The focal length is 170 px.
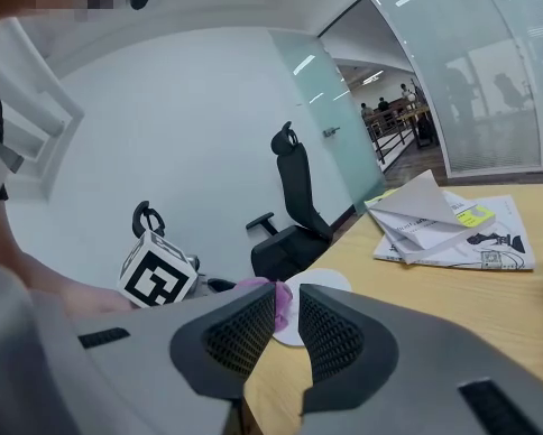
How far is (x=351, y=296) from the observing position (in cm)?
8.5

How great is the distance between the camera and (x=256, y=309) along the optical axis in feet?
0.292

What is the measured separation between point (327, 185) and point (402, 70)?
17.140 ft

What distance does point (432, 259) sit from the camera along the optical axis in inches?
7.56

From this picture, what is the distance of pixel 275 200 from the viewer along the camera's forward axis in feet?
4.739

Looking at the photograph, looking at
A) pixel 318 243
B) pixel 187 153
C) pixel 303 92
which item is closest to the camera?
pixel 318 243

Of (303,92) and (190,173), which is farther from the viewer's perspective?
(303,92)

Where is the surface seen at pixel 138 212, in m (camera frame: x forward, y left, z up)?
(0.676, 0.604, 0.014)

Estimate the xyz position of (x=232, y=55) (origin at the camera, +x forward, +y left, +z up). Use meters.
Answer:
(1.170, 0.398, 1.481)

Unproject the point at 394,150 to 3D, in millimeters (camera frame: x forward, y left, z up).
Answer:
(2870, -2578, 1392)

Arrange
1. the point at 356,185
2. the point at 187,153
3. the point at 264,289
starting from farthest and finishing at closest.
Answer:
the point at 356,185
the point at 187,153
the point at 264,289

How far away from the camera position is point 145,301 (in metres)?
0.147

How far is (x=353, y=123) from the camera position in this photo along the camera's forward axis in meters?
1.790

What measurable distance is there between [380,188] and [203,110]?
2.286 metres

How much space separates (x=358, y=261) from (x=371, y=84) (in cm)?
470.9

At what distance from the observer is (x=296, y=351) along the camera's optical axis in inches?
8.09

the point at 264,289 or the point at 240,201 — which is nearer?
the point at 264,289

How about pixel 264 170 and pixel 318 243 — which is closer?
pixel 318 243

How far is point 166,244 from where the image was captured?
19.8 cm

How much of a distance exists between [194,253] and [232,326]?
49.69 inches

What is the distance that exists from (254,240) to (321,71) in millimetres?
2083

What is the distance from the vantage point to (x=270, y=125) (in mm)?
1382

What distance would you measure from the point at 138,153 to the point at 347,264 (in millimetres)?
1379
